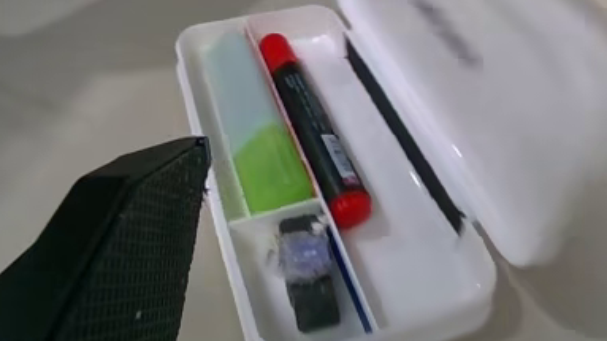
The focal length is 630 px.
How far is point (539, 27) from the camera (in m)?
0.180
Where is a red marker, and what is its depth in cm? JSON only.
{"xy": [344, 192], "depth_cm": 23.1}
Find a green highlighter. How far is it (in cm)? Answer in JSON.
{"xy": [274, 180], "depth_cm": 23.5}
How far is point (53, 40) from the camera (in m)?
0.334
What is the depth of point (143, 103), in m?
0.303
